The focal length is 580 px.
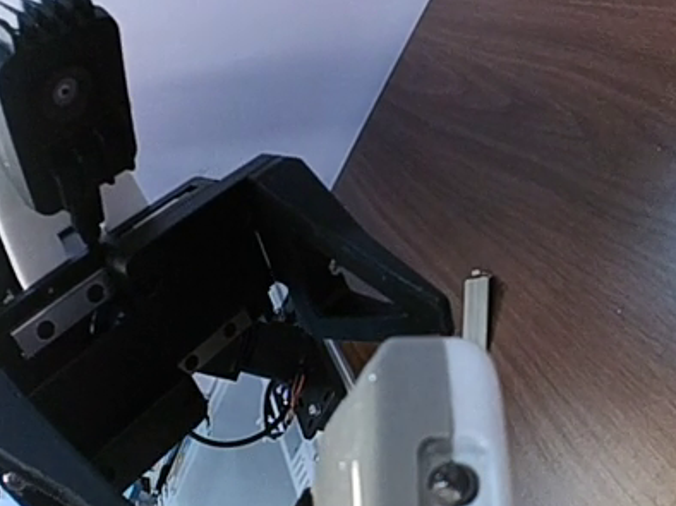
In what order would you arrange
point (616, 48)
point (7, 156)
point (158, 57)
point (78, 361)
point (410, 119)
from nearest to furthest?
point (7, 156) → point (78, 361) → point (616, 48) → point (410, 119) → point (158, 57)

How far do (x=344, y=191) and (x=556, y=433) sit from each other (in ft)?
1.377

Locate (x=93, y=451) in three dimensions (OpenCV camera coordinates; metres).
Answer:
(-0.078, 0.064, 0.169)

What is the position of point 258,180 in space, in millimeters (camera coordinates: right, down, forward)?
(-25, -23, 184)

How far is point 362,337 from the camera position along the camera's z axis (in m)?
0.193

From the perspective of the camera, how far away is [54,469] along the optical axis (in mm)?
116

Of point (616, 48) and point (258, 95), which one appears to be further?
point (258, 95)

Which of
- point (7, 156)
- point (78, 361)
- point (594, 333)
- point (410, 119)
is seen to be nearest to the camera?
point (7, 156)

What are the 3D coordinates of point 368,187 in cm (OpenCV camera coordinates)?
(3.2, -6.9, 61.8)

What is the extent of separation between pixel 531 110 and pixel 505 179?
0.185 ft

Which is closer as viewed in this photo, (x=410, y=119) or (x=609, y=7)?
(x=609, y=7)

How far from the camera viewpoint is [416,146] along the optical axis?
551 millimetres

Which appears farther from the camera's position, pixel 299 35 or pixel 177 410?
pixel 299 35

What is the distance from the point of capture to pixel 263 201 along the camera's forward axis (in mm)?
185

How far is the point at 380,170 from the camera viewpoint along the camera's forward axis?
0.605 metres

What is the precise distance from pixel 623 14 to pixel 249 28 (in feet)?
1.441

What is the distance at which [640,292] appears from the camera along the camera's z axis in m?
0.282

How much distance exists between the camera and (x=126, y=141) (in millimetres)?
146

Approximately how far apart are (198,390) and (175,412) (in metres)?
0.011

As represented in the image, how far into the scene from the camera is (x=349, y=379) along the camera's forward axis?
0.526m

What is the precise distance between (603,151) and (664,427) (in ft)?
0.577

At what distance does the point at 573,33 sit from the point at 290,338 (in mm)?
391

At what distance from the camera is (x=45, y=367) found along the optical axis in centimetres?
16.2
